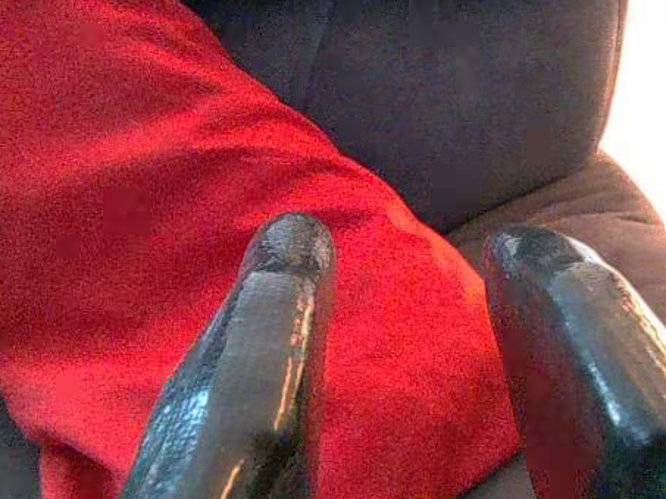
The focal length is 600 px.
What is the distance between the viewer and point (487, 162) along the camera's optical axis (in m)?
0.543

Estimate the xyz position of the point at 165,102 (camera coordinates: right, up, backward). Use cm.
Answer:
(-13.2, 11.7, -46.2)

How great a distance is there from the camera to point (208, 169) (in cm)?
44.7

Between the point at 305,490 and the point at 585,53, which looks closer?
the point at 305,490

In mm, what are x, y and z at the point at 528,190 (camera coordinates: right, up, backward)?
(187, 57, -561)

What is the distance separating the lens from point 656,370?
0.060 meters

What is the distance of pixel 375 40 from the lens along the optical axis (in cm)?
52.5

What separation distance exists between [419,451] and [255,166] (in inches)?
9.14

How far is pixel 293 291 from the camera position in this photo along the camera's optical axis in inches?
2.73

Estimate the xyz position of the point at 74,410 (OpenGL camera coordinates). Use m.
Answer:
(-0.189, -0.117, -0.435)

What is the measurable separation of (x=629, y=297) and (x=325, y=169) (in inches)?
15.39

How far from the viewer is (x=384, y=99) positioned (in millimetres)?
531

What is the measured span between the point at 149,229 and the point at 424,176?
0.248m

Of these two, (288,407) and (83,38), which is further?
(83,38)

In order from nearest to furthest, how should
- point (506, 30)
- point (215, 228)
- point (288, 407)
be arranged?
point (288, 407)
point (215, 228)
point (506, 30)

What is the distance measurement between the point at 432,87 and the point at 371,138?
72 millimetres

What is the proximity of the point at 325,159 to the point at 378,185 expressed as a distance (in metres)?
0.046

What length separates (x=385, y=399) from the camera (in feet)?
1.189

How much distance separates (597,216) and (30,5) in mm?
514

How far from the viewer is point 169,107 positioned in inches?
18.17

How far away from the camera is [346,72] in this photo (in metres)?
0.533

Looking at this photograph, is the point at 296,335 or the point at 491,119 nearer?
the point at 296,335

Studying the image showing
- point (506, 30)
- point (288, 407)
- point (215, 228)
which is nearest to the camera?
point (288, 407)
